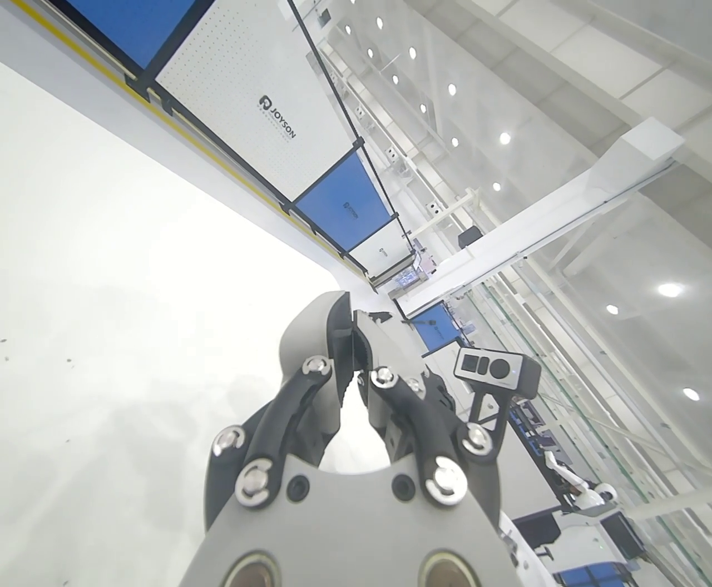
<question>From this vantage point, how far off is the point at (258, 184)?
A) 6.8 ft
B) 1.3 ft
C) 3.9 ft
D) 2.2 ft</question>
<answer>A</answer>
<question>From this vantage point, how far off is the point at (169, 84)?
A) 7.3 ft
B) 1.6 ft
C) 4.4 ft
D) 2.6 ft</question>
<answer>C</answer>
<question>From this vantage point, how far off is the point at (260, 351)?
A) 0.7 ft
B) 1.1 ft</question>
<answer>B</answer>
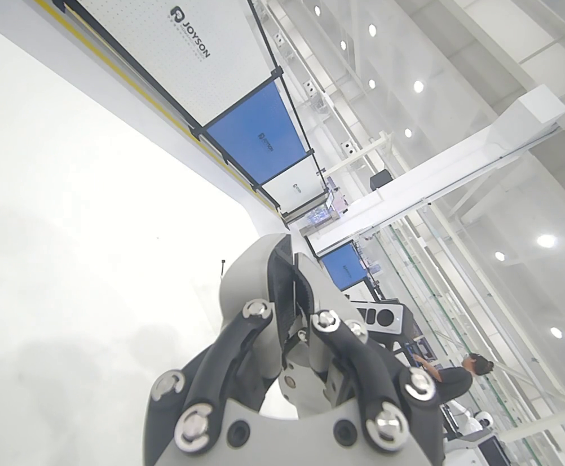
<question>From this vantage point, how far off is the point at (253, 211)?
A) 9.8 ft
B) 4.8 ft</question>
<answer>A</answer>
<question>From this vantage point, how far off is the point at (265, 209)?
A) 6.6 ft
B) 11.8 ft</question>
<answer>B</answer>
<question>From this vantage point, how far off is the point at (517, 208)?
A) 6.2 ft
B) 3.7 ft
C) 2.2 ft
D) 10.5 ft</question>
<answer>D</answer>
